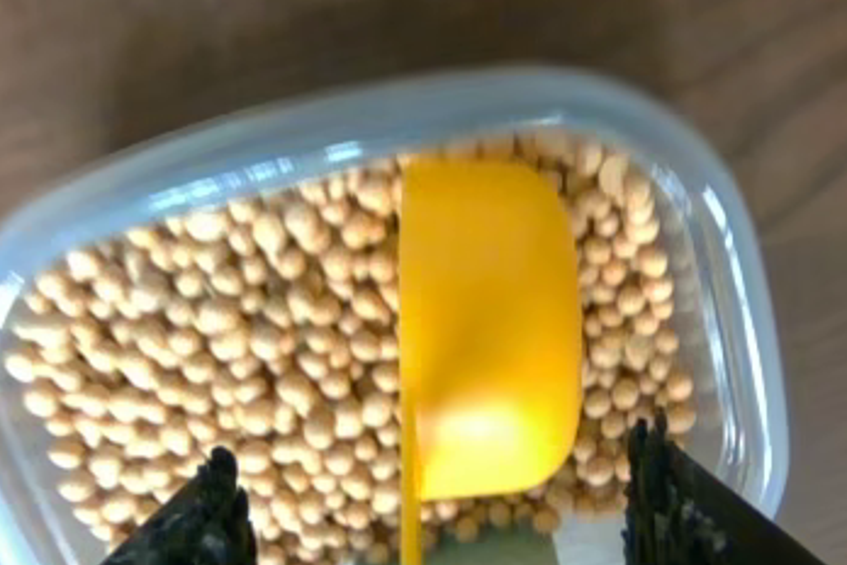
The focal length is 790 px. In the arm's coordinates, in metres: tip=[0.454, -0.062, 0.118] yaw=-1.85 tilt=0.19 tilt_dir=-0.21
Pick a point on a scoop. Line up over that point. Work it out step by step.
Scoop: pixel (487, 256)
Spot straight below the gripper: (416, 404)
Gap right in the image: about 0.011 m
Gap up in the image: about 0.022 m
Image right, in the arm's axes = (cos(yaw), sin(yaw)) = (cos(-1.85), sin(-1.85)) = (-0.276, -0.961)
Image up, in the arm's axes = (-sin(yaw), cos(yaw)) = (0.961, -0.276)
Move = gap right * image right + gap up * image up = 0.011 * (-0.276, -0.961) + 0.022 * (0.961, -0.276) = (0.018, -0.017) m
Goal = tip + move = (0.454, -0.062) + (0.018, -0.017) = (0.472, -0.079) m
Length of the move = sqrt(0.018^2 + (-0.017)^2) = 0.025 m
Lined up before moving (within 0.02 m)? 0.025 >= 0.02, so no
